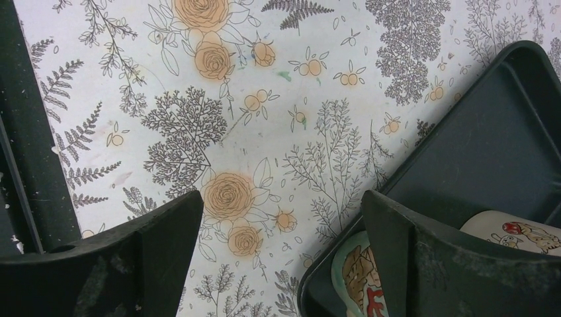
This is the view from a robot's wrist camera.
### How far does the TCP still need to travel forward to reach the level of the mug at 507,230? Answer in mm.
42 mm

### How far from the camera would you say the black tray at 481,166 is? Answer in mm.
307 mm

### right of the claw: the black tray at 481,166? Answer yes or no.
yes

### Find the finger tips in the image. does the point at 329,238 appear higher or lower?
lower

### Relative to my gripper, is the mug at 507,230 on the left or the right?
right

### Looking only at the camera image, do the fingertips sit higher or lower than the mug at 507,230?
higher

